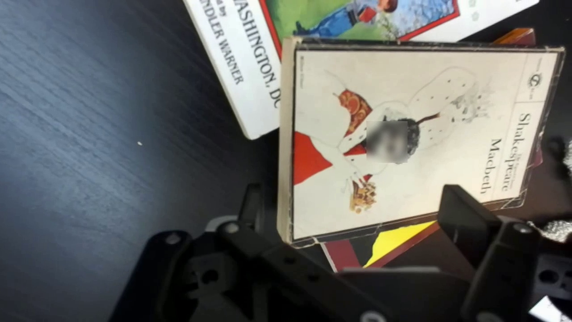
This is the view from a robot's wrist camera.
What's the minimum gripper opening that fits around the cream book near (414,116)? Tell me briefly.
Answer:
Looks like 4.2 inches.
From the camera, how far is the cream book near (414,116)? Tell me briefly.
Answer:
7.1 inches or so.
